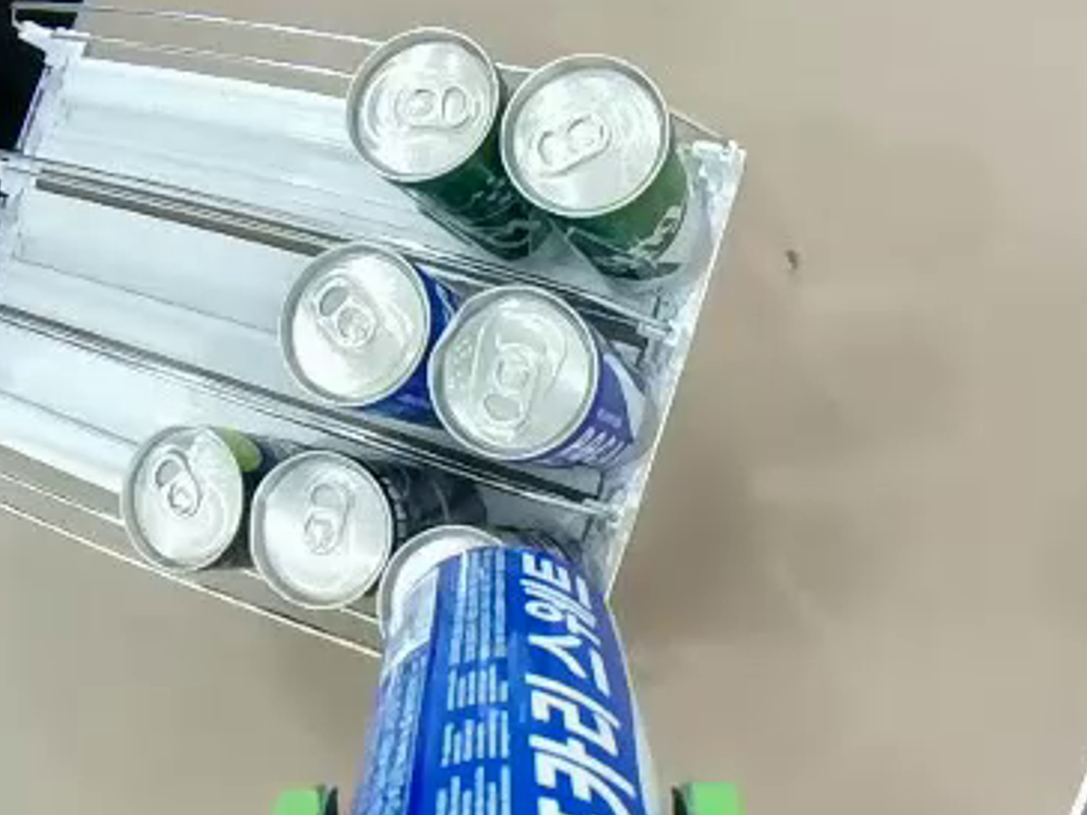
Question: Looking at the green can near (425, 94), how wide is it? (in centimeters) No need to be exact. Say it as you would aloud.
Answer: four centimetres

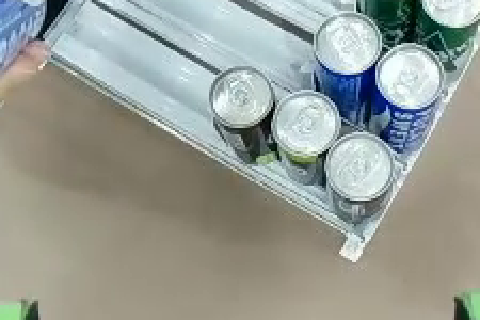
Question: Looking at the blue Pocari Sweat can near (348, 35), how wide is it? (in centimeters) No need to be exact. Say it as you would aloud.
Answer: four centimetres

